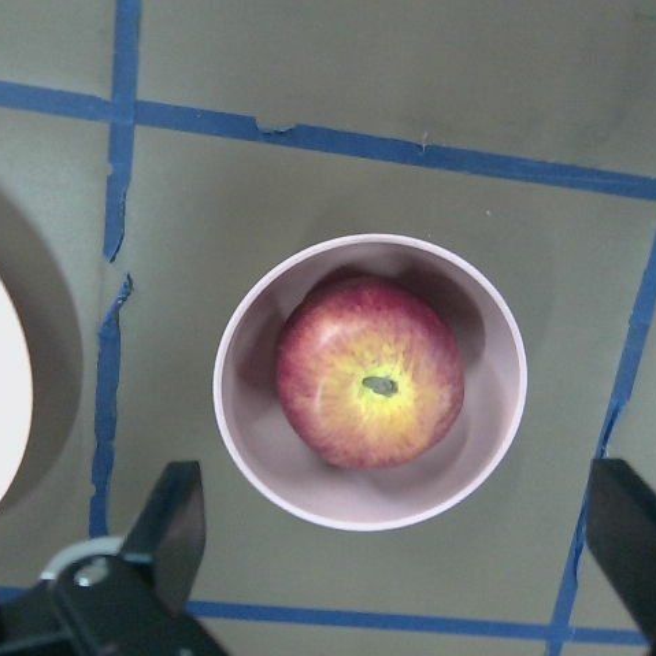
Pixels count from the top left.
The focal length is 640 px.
Q: How far does the arm still need to advance before the fingertips are even with the bowl at 349,499?
A: ~9.8 cm
Q: What's the move from fingertips to the apple, per gripper axis?
A: left 0.5 cm, up 0.9 cm and forward 7.1 cm
Q: to point at the bowl at 349,499 how must the gripper move in left right and up down
A: left 1.2 cm and down 5.5 cm
